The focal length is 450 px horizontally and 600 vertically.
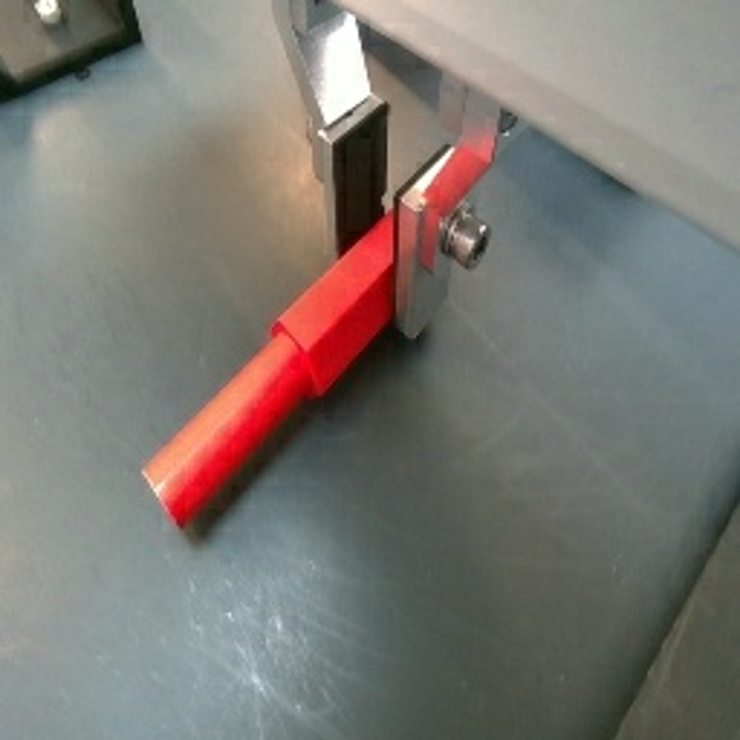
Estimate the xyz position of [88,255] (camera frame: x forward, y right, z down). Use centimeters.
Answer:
(16.1, -9.8, -3.1)

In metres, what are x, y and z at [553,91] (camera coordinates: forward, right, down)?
(0.065, 0.028, -0.031)

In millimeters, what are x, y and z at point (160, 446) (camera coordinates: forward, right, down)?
(131, -59, 17)

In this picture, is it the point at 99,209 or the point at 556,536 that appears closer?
the point at 556,536

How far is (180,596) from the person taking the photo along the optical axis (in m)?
0.114

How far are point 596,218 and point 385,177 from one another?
0.297ft

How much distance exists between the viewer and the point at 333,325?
0.133 m

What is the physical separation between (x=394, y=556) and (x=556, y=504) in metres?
0.049

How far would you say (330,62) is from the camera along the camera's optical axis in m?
0.129

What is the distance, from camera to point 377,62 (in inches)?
8.67

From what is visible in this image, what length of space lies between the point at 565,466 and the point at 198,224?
14.2 centimetres

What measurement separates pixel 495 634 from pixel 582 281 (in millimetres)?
103

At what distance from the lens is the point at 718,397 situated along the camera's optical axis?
0.483 ft

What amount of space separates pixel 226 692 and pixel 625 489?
0.117m

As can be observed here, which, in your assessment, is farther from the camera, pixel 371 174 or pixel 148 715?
pixel 371 174

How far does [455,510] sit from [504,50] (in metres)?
0.089

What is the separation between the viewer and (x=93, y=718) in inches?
4.04

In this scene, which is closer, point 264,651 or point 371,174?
point 264,651

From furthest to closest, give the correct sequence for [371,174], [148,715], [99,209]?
[99,209]
[371,174]
[148,715]

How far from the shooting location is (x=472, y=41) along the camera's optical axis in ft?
0.234

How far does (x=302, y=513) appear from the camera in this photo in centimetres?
12.5

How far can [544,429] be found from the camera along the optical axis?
0.139m

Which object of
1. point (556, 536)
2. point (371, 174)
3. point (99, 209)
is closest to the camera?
point (556, 536)
